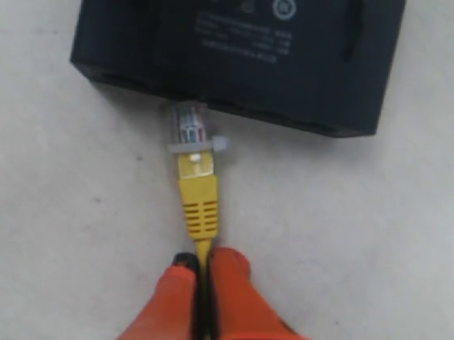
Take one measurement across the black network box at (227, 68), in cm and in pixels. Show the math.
Real span ≈ 8.4 cm
Endpoints: (78, 68), (390, 68)
Span in the image = 390 - 78 = 312 px
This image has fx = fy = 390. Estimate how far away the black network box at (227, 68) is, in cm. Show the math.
Distance = focal length * real span / span in the image = 390 * 8.4 / 312 = 10.5 cm
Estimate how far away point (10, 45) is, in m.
0.120
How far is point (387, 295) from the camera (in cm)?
13.9
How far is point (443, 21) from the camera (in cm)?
13.8
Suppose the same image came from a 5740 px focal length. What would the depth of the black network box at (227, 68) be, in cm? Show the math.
Distance = focal length * real span / span in the image = 5740 * 8.4 / 312 = 154.5 cm
